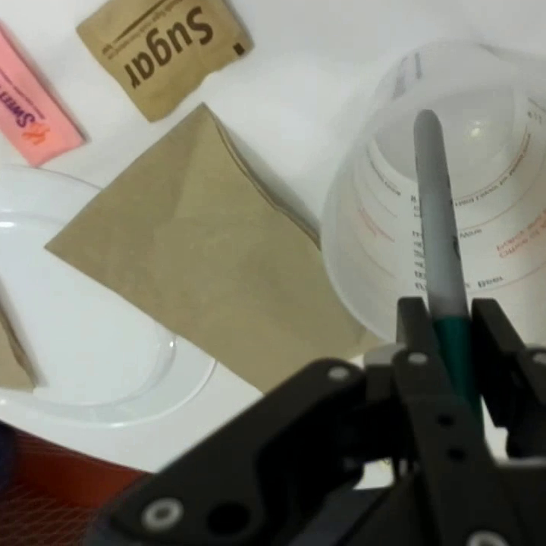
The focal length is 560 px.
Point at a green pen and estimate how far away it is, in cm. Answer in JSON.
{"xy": [440, 233], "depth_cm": 17.4}
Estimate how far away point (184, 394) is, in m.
0.360
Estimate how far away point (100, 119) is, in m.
0.261
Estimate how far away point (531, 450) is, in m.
0.113
